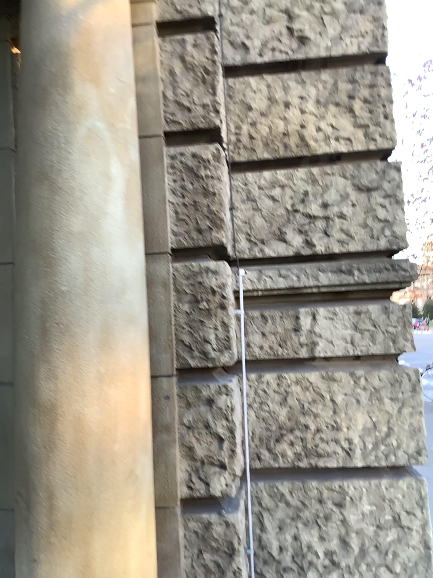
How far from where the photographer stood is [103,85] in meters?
1.50

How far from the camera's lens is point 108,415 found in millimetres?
1368

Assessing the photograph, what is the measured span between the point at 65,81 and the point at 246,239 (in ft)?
3.99

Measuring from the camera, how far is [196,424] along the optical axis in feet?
6.35

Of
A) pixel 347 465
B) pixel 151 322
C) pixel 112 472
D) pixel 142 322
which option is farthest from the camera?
pixel 347 465

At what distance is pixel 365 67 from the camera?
7.99 feet

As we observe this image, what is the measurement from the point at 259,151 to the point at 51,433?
1.71 metres

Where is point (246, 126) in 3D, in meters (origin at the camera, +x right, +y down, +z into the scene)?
(0.16, -0.80, 2.46)

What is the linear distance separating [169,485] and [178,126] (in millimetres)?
1499

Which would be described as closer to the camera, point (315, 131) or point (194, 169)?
point (194, 169)

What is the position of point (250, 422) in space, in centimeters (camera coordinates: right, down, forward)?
(17, 67, 231)

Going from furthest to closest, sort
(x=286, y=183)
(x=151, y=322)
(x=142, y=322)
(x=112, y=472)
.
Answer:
(x=286, y=183) → (x=151, y=322) → (x=142, y=322) → (x=112, y=472)

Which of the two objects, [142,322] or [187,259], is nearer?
[142,322]

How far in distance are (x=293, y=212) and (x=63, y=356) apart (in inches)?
57.2

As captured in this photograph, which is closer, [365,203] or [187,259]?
[187,259]

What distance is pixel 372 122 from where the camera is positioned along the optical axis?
241cm

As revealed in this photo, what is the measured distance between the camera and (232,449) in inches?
76.2

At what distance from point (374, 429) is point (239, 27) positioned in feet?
7.02

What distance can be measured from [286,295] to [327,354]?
0.35 metres

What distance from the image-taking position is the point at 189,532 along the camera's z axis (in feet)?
6.21

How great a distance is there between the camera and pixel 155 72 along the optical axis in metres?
2.09

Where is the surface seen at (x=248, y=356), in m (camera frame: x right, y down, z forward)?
(0.16, 0.36, 2.36)

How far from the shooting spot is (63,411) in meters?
1.34
